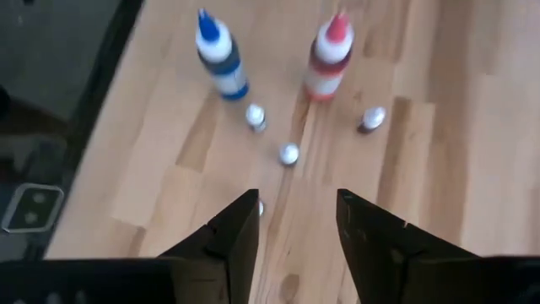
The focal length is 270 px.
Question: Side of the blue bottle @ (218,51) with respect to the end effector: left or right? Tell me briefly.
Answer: Measured against the claw, the blue bottle @ (218,51) lies left.

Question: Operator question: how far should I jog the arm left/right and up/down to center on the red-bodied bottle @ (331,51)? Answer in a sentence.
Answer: The gripper is lined up with the red-bodied bottle @ (331,51) once it moves 33 millimeters right and 55 millimeters up.

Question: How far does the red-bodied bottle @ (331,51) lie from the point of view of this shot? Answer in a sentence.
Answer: The camera is separated from the red-bodied bottle @ (331,51) by 210 millimeters.

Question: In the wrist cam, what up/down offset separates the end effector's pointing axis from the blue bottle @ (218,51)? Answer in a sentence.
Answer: According to the wrist camera, the blue bottle @ (218,51) sits relative to the claw's center line at 55 millimeters up.

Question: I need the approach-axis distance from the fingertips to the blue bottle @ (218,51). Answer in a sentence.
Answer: The blue bottle @ (218,51) lies ahead of the gripper tips, along the gripper axis, by 134 millimeters.

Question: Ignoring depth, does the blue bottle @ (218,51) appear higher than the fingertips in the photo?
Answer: Yes.

